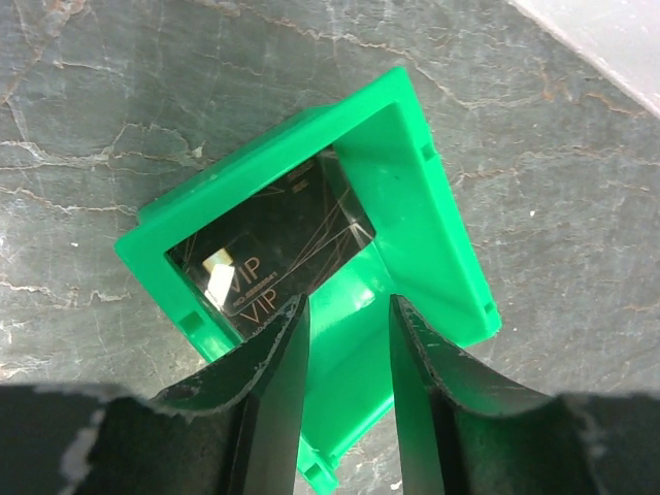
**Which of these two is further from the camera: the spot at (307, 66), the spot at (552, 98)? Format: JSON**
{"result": "spot at (552, 98)"}

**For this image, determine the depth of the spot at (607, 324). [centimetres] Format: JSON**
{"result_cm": 43.3}

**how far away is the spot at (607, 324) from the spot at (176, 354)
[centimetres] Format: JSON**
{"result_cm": 41.2}

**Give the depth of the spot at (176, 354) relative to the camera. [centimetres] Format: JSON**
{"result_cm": 23.0}

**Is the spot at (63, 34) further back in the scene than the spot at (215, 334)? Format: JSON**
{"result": true}

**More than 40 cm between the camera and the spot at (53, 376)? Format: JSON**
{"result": false}

